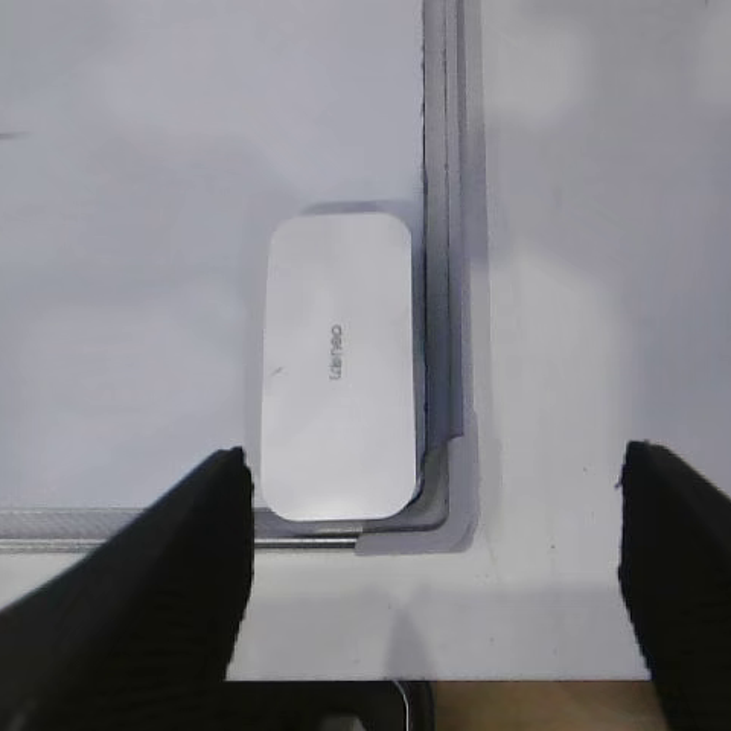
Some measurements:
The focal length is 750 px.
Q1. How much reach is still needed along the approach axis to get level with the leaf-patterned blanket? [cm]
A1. no leaf-patterned blanket visible

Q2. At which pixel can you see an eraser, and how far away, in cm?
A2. (341,361), 29.9 centimeters

